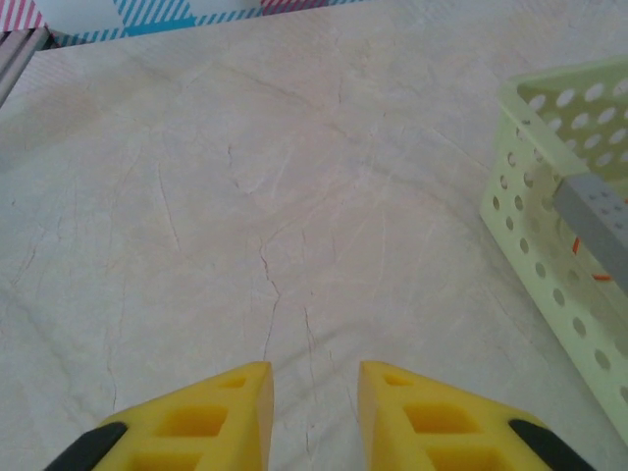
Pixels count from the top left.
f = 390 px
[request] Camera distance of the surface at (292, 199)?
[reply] 0.252 m
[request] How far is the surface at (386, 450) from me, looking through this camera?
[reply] 0.064 m
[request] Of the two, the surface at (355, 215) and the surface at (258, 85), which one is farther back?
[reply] the surface at (258, 85)
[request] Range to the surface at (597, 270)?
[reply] 0.142 m
